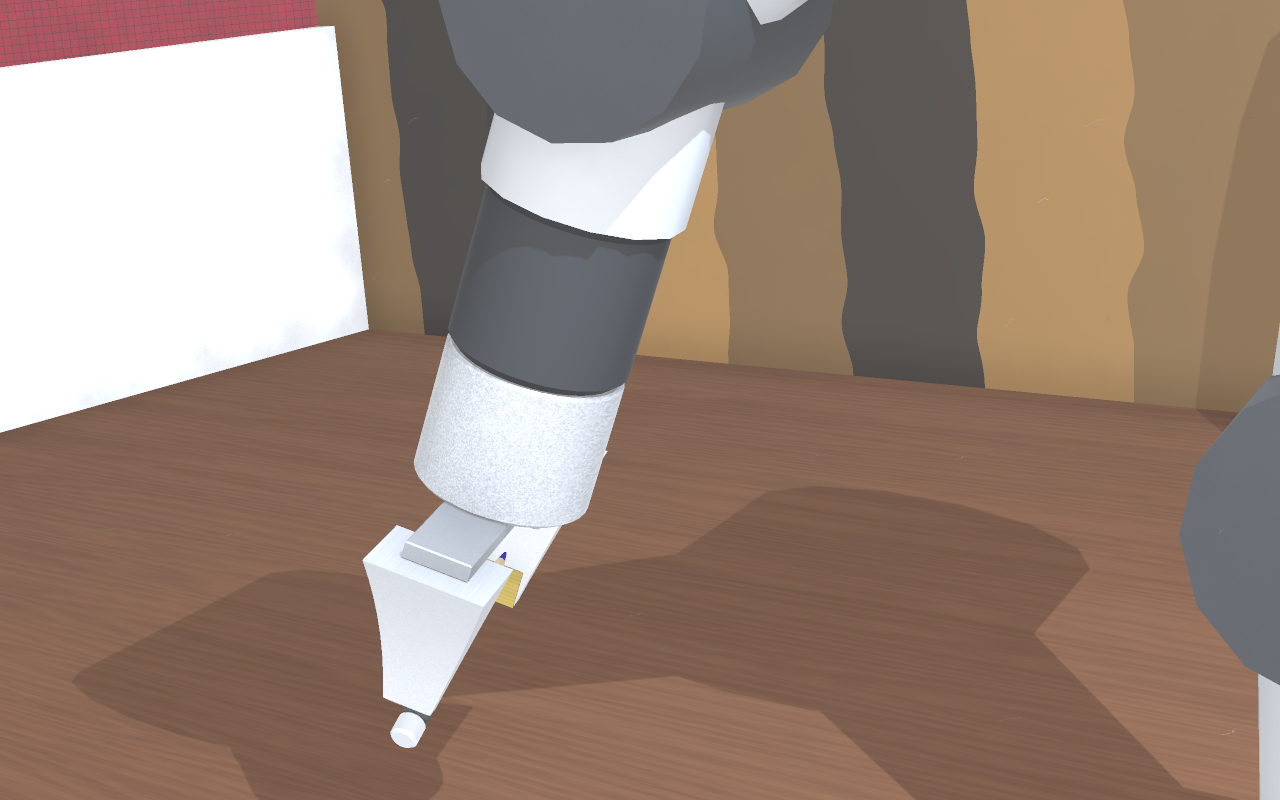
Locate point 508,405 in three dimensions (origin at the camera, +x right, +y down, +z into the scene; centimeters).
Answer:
(-4.1, 0.2, 63.7)

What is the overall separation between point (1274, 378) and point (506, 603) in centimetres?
30.5

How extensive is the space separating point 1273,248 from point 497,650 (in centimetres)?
55.5

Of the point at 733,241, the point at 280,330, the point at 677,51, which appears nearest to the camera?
the point at 677,51

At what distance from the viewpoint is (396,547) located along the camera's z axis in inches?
24.89

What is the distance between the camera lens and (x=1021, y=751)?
80.2 centimetres

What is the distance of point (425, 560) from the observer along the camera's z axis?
62.5 cm

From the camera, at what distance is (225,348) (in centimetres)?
163.5

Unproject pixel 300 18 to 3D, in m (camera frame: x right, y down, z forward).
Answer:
(-0.401, -0.451, 2.443)

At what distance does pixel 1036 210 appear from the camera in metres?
1.320

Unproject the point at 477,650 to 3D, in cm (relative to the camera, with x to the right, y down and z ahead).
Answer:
(-7.6, 11.7, 96.2)

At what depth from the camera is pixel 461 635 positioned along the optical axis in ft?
2.073

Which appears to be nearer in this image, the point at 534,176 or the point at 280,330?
the point at 534,176

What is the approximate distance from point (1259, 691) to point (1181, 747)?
0.235m

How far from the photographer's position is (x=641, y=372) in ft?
4.939

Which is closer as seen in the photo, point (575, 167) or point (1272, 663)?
point (1272, 663)

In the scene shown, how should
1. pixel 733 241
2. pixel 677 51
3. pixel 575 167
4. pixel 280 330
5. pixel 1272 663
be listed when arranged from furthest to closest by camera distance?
pixel 280 330
pixel 733 241
pixel 575 167
pixel 677 51
pixel 1272 663

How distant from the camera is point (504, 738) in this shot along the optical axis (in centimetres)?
85.7

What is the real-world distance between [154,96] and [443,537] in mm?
1014

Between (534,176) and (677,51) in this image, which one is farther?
(534,176)

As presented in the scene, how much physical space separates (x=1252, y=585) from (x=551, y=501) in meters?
0.226

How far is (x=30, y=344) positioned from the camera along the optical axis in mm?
1497

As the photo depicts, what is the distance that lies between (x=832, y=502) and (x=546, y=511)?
512 millimetres
